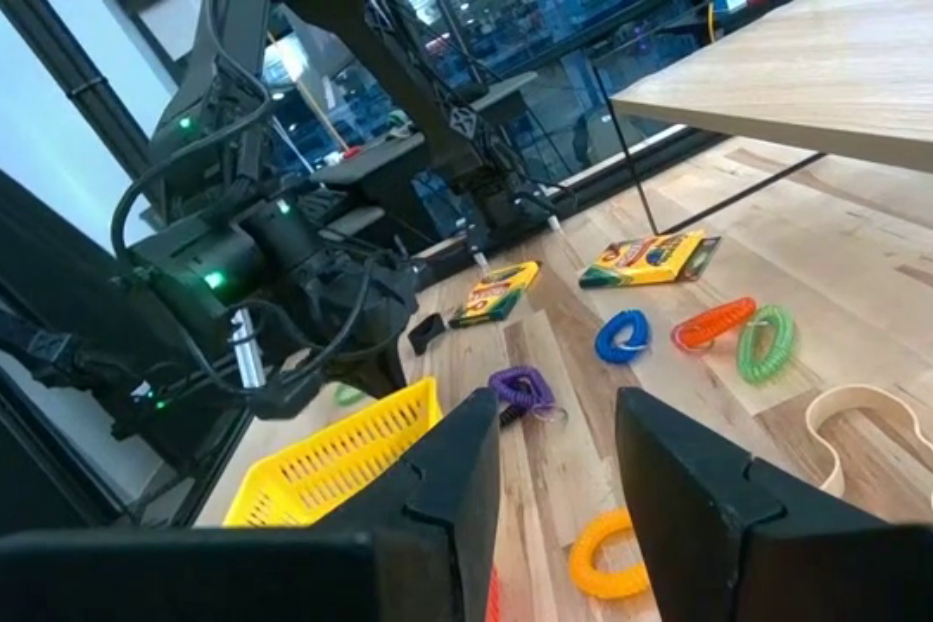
Prompt: The purple coil at column 520, row 386 sideways from the fingers: how far in inches? Digits only. Use signs: + is right.
Response: -0.4

Prompt: The green coil at column 762, row 368 sideways from the fingers: how far in inches? Digits only. Count right as positive.
Response: 5.2

Prompt: The yellow basket at column 298, row 484 sideways from the fingers: how far in inches? Digits only. Positive means right.
Response: -6.8

Prompt: The orange coil at column 693, row 334 sideways from the fingers: how far in inches? Digits only. Positive means right.
Response: 4.2

Prompt: Ignoring left-right and up-down, how far ahead of the fingers along the gripper's axis is the orange coil at column 693, row 334 in inches? Digits only.
Response: 10.2

Prompt: In gripper-forward terms, how far away is the purple coil at column 520, row 386 from the tips in inches? Digits only.
Response: 11.0

